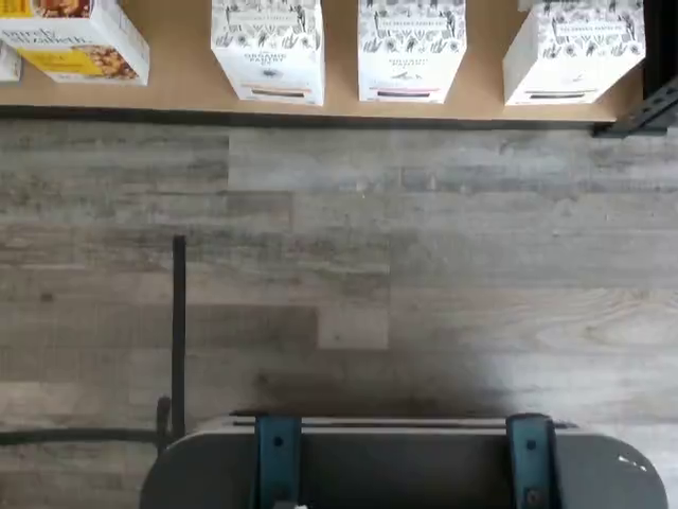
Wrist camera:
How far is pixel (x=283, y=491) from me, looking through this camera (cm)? roughly 60.1 centimetres
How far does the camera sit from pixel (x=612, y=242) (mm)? roughly 952 millimetres
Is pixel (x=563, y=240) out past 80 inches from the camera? no
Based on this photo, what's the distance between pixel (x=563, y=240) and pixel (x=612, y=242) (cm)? roughly 7.3 centimetres
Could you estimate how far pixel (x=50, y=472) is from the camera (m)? roughly 0.940 metres
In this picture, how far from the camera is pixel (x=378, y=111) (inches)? roughly 35.5 inches
